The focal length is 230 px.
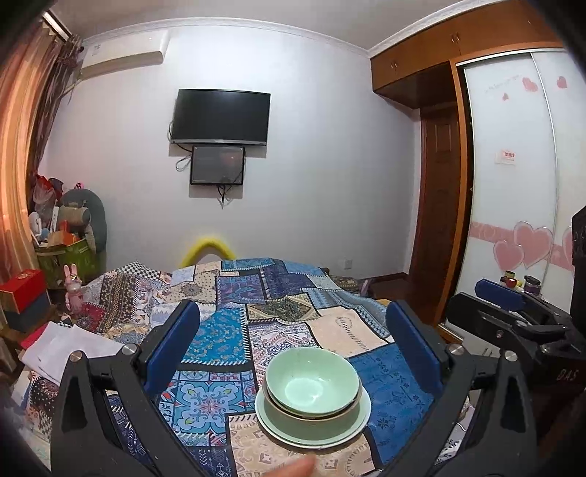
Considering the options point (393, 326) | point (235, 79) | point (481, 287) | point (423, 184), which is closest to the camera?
point (393, 326)

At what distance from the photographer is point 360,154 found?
1.931 m

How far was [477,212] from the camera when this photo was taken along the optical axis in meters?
1.064

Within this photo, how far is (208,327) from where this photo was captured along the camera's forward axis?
1.822ft

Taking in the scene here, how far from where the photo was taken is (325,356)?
1.165ft

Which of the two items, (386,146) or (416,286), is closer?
(386,146)

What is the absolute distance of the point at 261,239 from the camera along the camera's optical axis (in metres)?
1.795

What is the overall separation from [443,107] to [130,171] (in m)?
2.934

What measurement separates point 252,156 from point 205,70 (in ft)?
2.821

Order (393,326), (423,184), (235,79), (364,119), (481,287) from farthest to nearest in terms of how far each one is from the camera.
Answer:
(423,184), (364,119), (235,79), (481,287), (393,326)

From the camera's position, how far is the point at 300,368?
346mm

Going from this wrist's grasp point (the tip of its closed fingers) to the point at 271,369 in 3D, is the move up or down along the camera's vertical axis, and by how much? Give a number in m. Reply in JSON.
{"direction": "down", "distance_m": 0.170}

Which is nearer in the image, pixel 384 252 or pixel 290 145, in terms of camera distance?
pixel 290 145

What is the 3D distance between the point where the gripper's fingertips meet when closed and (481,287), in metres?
0.185

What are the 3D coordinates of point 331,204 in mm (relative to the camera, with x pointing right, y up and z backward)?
(325, 282, -1937)

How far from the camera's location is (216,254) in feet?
5.478

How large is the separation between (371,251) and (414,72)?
1772 mm

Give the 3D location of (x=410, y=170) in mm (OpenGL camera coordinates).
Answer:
(1288, 736, -2189)

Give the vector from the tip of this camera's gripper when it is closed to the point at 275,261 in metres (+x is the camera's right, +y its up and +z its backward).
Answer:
(-0.091, -0.081, -0.966)

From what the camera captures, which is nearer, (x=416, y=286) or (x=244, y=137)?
(x=244, y=137)

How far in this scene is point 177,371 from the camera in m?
0.367

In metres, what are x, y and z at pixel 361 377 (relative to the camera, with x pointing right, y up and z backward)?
(0.139, -0.288, -0.383)

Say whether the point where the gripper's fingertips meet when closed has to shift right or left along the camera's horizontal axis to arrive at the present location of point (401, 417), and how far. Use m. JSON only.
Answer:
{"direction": "right", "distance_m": 0.193}

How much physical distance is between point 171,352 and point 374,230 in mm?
2257

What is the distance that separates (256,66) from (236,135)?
682 millimetres

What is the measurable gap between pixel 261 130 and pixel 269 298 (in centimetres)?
125.8

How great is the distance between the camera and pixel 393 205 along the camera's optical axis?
2.189m
